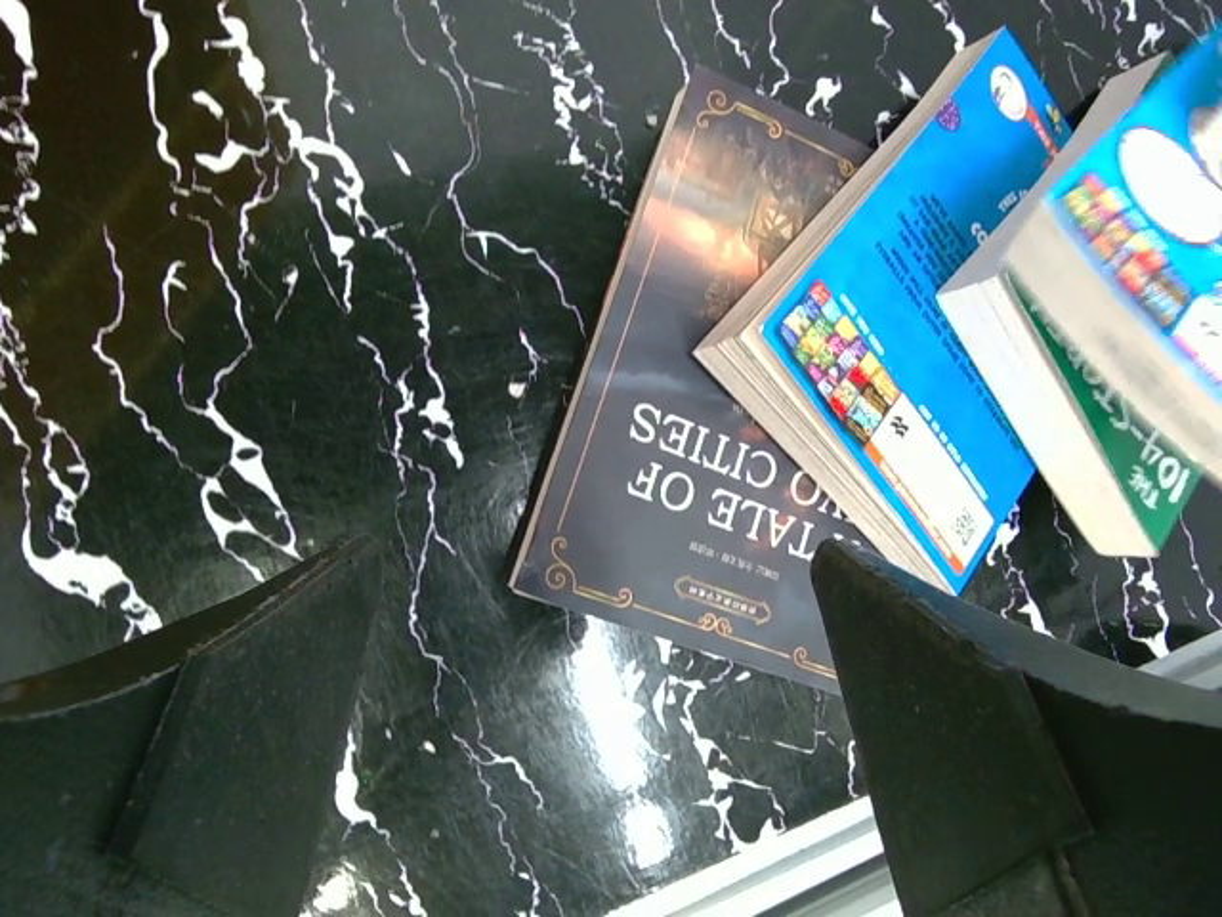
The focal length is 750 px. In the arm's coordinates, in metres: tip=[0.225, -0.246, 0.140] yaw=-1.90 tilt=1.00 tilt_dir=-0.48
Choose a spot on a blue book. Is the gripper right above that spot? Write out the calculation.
Blue book: pixel (842, 354)
Spot straight below the gripper: (533, 558)
Offset right in the picture ≈ 0.097 m
Offset up in the picture ≈ 0.069 m
Picture right, in the arm's axes = (cos(yaw), sin(yaw)) = (cos(-1.90), sin(-1.90)) = (-0.323, -0.946)
Picture up, in the arm's axes = (-sin(yaw), cos(yaw)) = (0.946, -0.323)
Move = offset right · picture right + offset up · picture up = 0.097 · (-0.323, -0.946) + 0.069 · (0.946, -0.323) = (0.034, -0.114) m
Target = tip + move = (0.225, -0.246) + (0.034, -0.114) = (0.259, -0.360) m
Distance to move = √(0.034² + (-0.114)²) = 0.119 m
Lined up (within 0.02 m)? 0.119 ≥ 0.02, so no
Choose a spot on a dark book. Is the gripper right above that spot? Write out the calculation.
Dark book: pixel (676, 526)
Spot straight below the gripper: (533, 558)
Offset right in the picture ≈ 0.051 m
Offset up in the picture ≈ 0.012 m
Picture right, in the arm's axes = (cos(yaw), sin(yaw)) = (cos(-1.90), sin(-1.90)) = (-0.323, -0.946)
Picture up, in the arm's axes = (-sin(yaw), cos(yaw)) = (0.946, -0.323)
Move = offset right · picture right + offset up · picture up = 0.051 · (-0.323, -0.946) + 0.012 · (0.946, -0.323) = (-0.005, -0.052) m
Target = tip + move = (0.225, -0.246) + (-0.005, -0.052) = (0.220, -0.298) m
Distance to move = √((-0.005)² + (-0.052)²) = 0.052 m
Lined up (within 0.02 m)? 0.052 ≥ 0.02, so no
